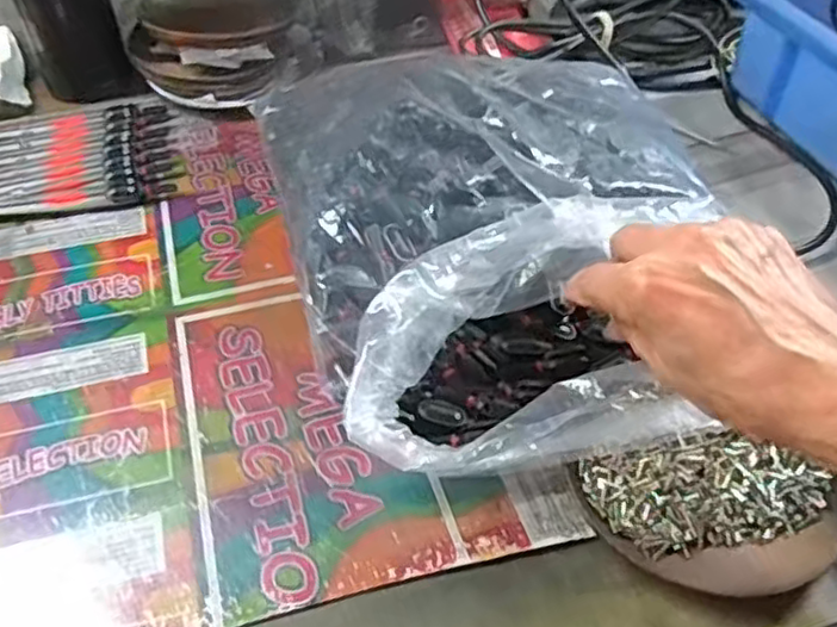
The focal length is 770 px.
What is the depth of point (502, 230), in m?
0.374
